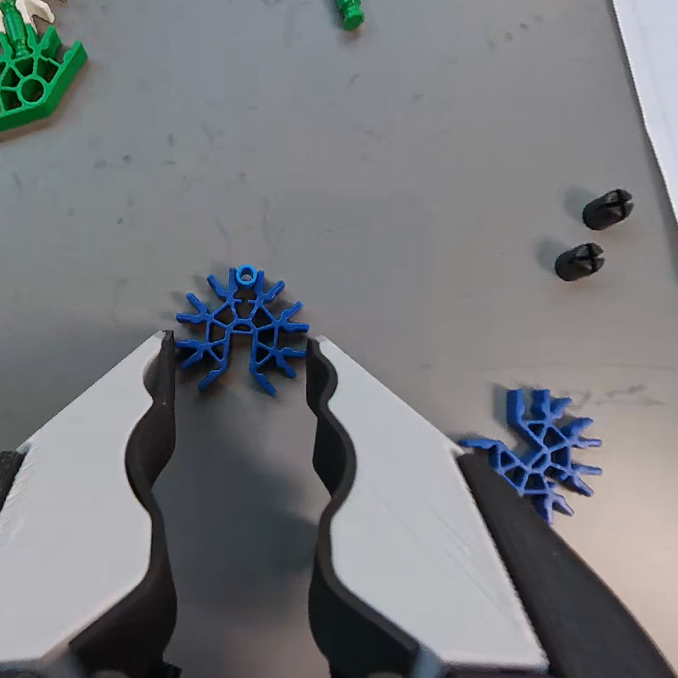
The camera is separated from point (591, 496) by 6 in.
Weighing point (454, 189) against point (82, 361) for camera distance, the nearer is point (82, 361).
The camera's distance to point (70, 151) comes out to 6 in.
Of point (605, 369) and point (40, 213), the one sitting further away is point (605, 369).
The estimated depth of point (498, 287) from the camera is 7 in.
The segment joining point (591, 496) and point (40, 213) has a length of 7 in.
